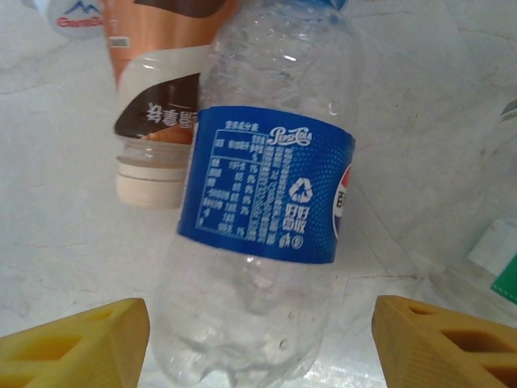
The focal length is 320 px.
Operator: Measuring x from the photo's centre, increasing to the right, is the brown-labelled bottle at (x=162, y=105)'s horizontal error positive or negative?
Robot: negative
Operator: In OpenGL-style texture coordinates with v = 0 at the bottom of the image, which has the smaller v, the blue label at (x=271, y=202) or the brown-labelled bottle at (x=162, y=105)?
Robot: the blue label
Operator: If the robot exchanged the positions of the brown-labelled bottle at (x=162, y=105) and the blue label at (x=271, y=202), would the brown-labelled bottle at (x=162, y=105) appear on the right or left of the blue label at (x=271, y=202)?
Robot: right
